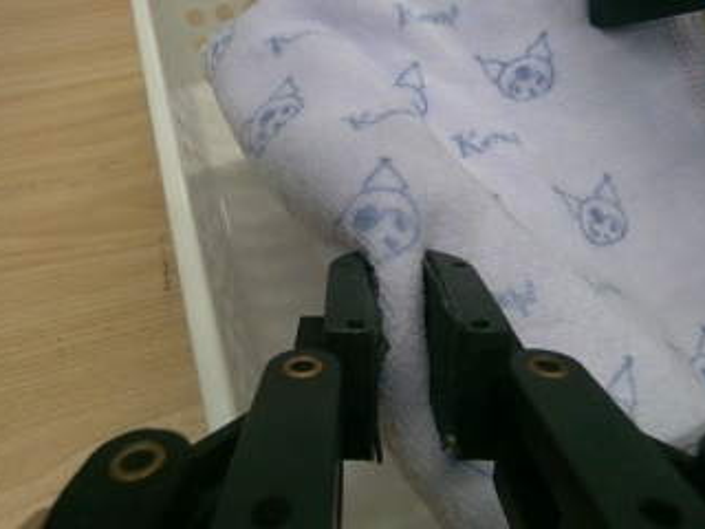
Looking through the camera, the basket wall at (x=186, y=221) is about 116 mm away.
In camera coordinates, the towel at (x=496, y=142) has a depth of 174 mm.
The towel at (x=496, y=142) and the basket wall at (x=186, y=221) sit about 114 mm from each other.
Measured from the camera, the point at (x=487, y=486) is 89 mm away.
The depth at the point at (x=580, y=168) is 178 mm.
The photo places the point at (x=554, y=31) at a depth of 176 mm.
